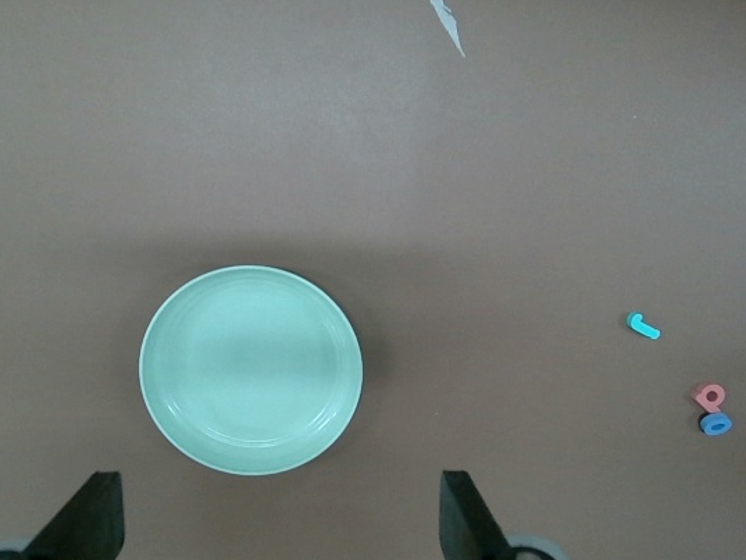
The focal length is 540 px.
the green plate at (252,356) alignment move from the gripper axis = left by 0.050 m, then down by 0.038 m
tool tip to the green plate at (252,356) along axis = 0.332 m
